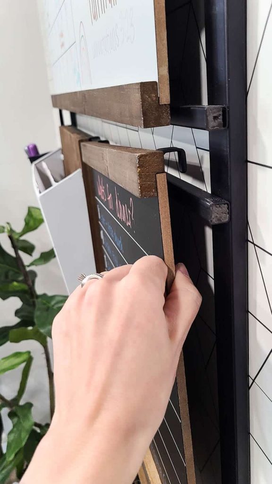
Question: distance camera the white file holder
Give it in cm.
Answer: 93.9 centimetres

